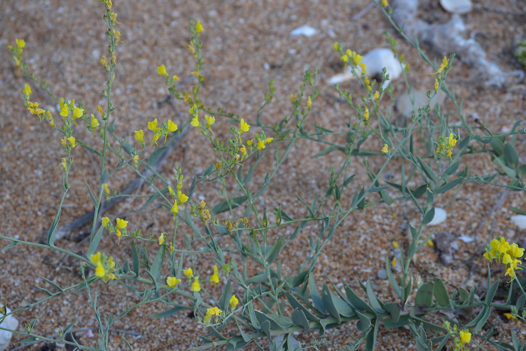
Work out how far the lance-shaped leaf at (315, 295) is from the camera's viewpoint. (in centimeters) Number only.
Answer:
63.5
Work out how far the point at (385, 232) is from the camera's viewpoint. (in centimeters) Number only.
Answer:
82.2
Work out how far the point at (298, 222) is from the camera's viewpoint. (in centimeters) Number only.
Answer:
86.8
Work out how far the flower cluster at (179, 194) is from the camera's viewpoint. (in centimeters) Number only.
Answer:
56.3
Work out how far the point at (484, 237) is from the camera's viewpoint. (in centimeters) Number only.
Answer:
80.0
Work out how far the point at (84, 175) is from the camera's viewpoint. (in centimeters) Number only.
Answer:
91.1
